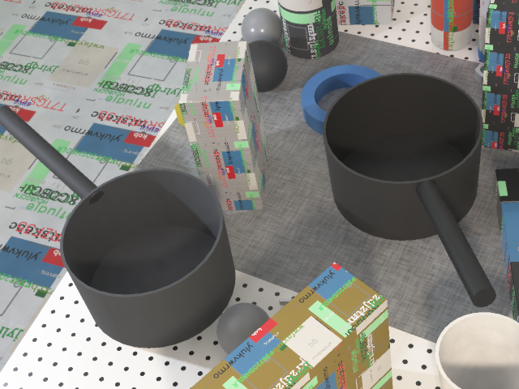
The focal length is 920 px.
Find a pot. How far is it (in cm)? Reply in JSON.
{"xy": [408, 148], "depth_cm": 108.3}
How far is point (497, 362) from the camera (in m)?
0.823
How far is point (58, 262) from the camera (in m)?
2.091
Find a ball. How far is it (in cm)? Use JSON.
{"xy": [261, 26], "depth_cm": 120.7}
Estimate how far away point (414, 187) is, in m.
0.930
